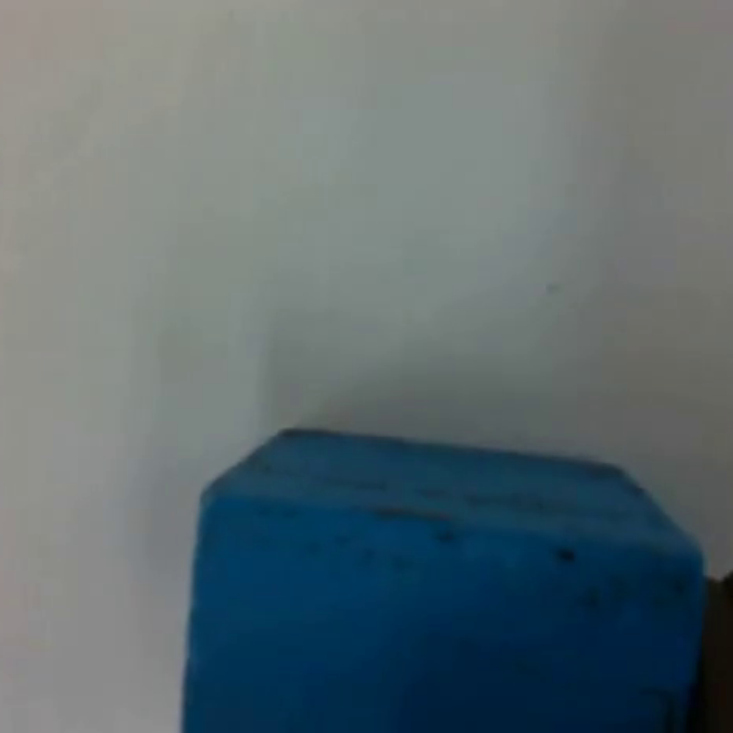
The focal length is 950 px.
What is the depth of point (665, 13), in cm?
13.5
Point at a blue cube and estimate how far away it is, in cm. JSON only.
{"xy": [389, 585], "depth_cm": 9.7}
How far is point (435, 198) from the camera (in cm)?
14.0
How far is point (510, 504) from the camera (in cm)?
10.6
